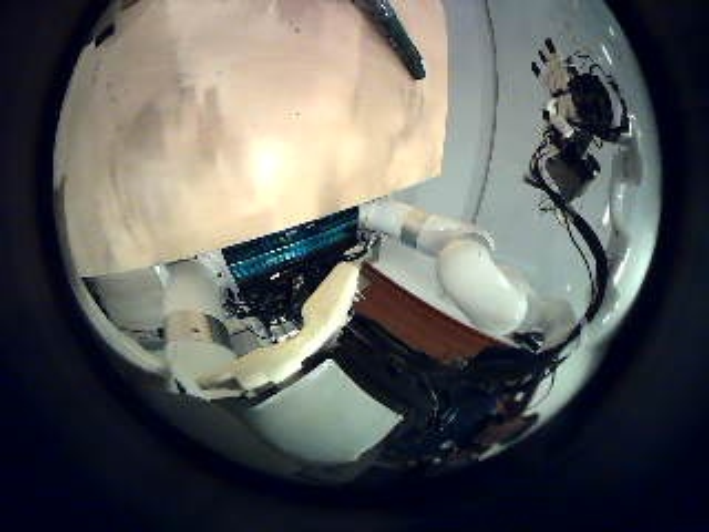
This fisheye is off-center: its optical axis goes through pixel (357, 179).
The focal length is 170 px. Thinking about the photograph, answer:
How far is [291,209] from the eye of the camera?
0.869ft

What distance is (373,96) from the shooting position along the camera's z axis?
0.324m

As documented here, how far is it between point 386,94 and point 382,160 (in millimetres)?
154

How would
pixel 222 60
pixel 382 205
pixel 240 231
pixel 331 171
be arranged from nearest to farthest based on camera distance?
pixel 222 60, pixel 240 231, pixel 331 171, pixel 382 205

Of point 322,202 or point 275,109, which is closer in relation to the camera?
point 275,109

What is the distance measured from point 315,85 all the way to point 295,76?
3.5 centimetres

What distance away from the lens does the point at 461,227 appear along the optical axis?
0.299 meters

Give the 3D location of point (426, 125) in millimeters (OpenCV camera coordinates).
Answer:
(230, -180, 516)

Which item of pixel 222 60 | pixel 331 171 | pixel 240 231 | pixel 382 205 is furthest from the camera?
pixel 382 205

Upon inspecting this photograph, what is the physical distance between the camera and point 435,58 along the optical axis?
47.1 cm

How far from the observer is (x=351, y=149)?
32.0 cm

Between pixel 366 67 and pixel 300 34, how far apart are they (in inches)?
5.71

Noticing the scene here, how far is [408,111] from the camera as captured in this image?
425mm

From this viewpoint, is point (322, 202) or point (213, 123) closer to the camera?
point (213, 123)

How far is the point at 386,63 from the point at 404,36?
0.072 metres

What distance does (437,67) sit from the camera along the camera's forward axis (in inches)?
19.44

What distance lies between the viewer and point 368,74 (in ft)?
0.986

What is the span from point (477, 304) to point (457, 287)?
0.142ft

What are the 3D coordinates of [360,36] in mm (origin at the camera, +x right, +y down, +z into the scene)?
(6, -275, 260)

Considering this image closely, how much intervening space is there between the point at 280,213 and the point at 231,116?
6.35 inches

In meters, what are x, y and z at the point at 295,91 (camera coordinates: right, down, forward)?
(-0.089, -0.128, 0.219)

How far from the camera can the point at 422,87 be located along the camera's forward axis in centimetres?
44.8

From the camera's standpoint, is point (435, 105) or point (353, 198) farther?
point (435, 105)
